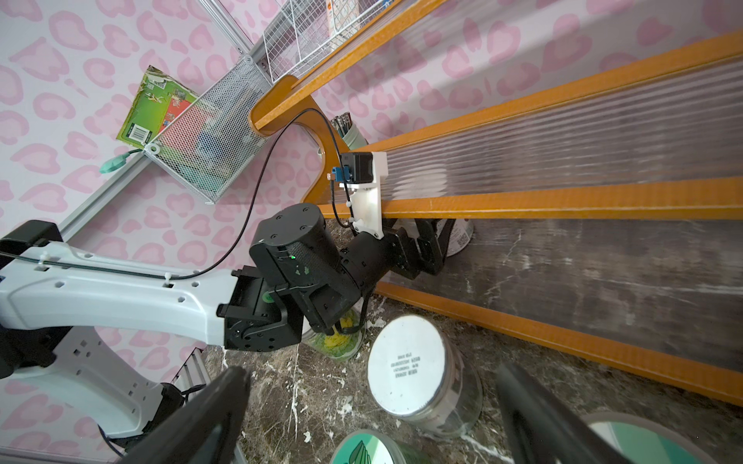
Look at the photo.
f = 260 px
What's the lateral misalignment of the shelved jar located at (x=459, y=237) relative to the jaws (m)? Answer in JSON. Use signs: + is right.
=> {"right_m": 0.140}
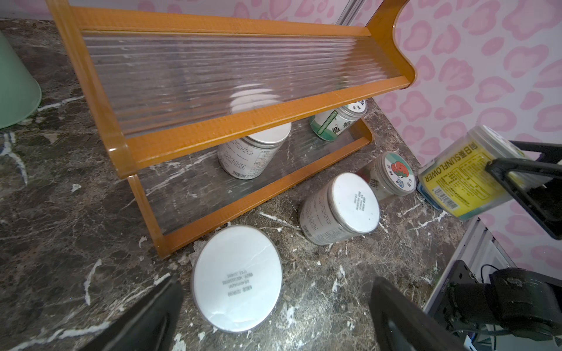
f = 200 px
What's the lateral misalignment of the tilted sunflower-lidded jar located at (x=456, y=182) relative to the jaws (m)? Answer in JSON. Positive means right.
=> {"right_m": 0.225}
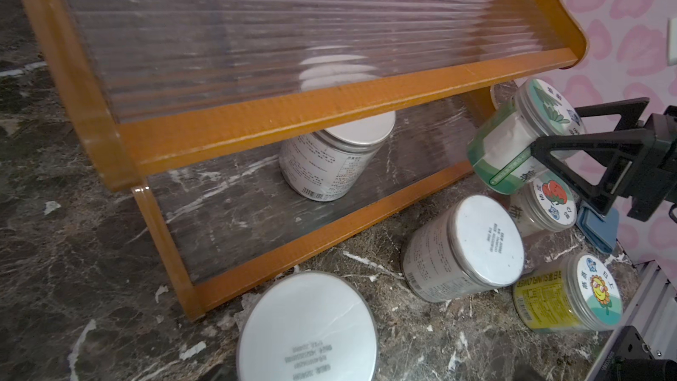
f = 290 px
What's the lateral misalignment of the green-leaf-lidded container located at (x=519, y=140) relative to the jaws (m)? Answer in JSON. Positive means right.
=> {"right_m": 0.147}
